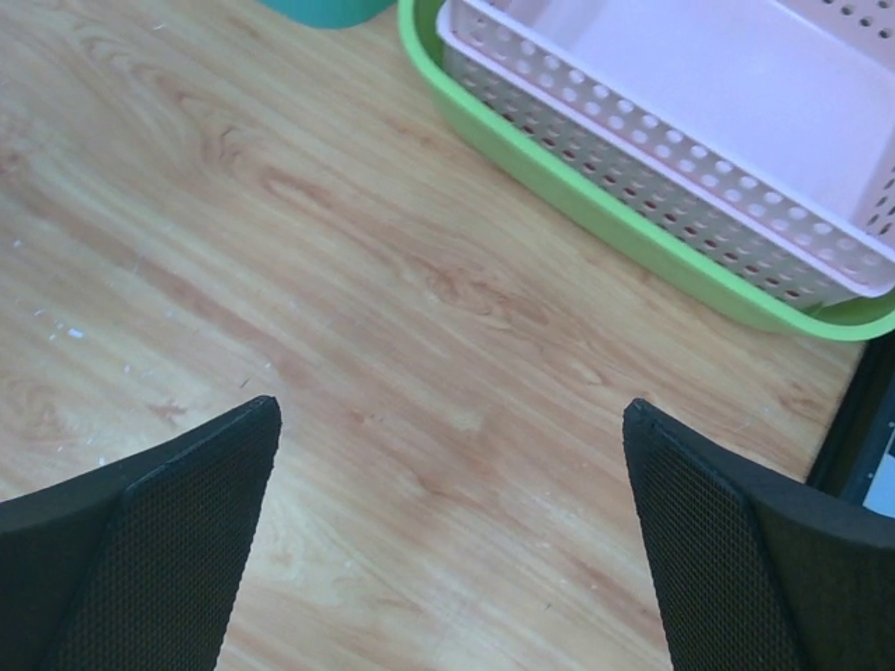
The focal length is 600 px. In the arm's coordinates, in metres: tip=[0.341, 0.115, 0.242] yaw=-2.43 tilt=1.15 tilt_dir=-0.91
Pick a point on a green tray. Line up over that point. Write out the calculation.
Green tray: pixel (859, 320)
Spot straight below the gripper: (419, 466)
Error right in the picture ≈ 0.243 m
Error up in the picture ≈ 0.078 m
Picture right, in the arm's axes = (cos(yaw), sin(yaw)) = (cos(-2.43), sin(-2.43)) = (-0.757, -0.653)
Picture up, in the arm's axes = (-sin(yaw), cos(yaw)) = (0.653, -0.757)
Move = error right × picture right + error up × picture up = 0.243 × (-0.757, -0.653) + 0.078 × (0.653, -0.757) = (-0.133, -0.218) m
New position = tip + move = (0.341, 0.115) + (-0.133, -0.218) = (0.208, -0.103) m
Distance to move = √((-0.133)² + (-0.218)²) = 0.255 m
Already lined up (within 0.02 m)? 0.255 ≥ 0.02, so no
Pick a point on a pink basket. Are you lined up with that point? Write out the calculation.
Pink basket: pixel (690, 157)
Spot straight below the gripper: (419, 466)
Error right in the picture ≈ 0.133 m
Error up in the picture ≈ 0.153 m
Picture right, in the arm's axes = (cos(yaw), sin(yaw)) = (cos(-2.43), sin(-2.43)) = (-0.757, -0.653)
Picture up, in the arm's axes = (-sin(yaw), cos(yaw)) = (0.653, -0.757)
Move = error right × picture right + error up × picture up = 0.133 × (-0.757, -0.653) + 0.153 × (0.653, -0.757) = (-0.001, -0.203) m
New position = tip + move = (0.341, 0.115) + (-0.001, -0.203) = (0.340, -0.088) m
Distance to move = √((-0.001)² + (-0.203)²) = 0.203 m
Lined up (within 0.02 m)? 0.203 ≥ 0.02, so no
